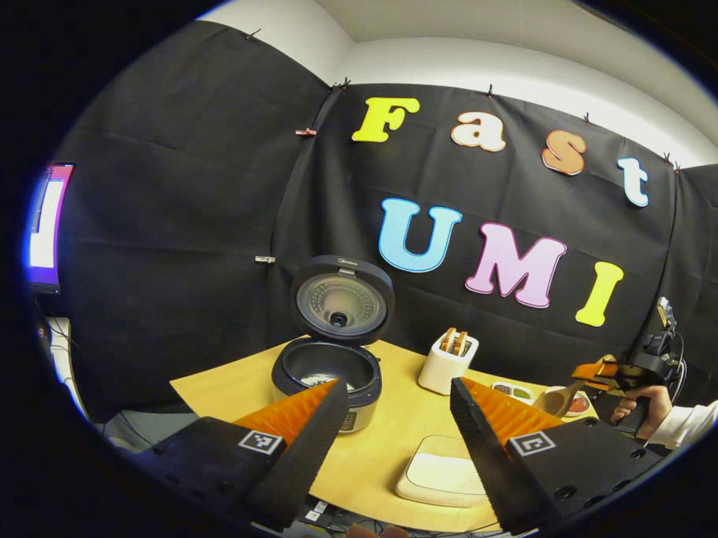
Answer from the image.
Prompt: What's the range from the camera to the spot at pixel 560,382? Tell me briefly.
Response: 74.4 cm, roughly.

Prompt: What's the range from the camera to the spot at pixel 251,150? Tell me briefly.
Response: 96.5 cm, roughly.

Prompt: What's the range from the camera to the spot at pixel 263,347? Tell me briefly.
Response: 123.2 cm, roughly.

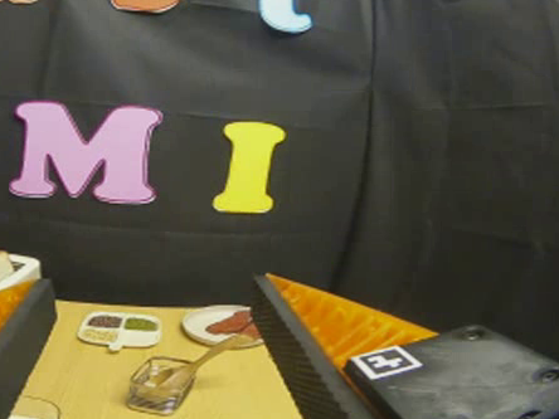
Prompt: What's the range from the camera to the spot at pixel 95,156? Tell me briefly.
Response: 75.8 cm, roughly.

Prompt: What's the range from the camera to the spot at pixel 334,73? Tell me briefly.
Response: 95.5 cm, roughly.

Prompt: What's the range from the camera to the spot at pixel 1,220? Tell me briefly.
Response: 70.6 cm, roughly.

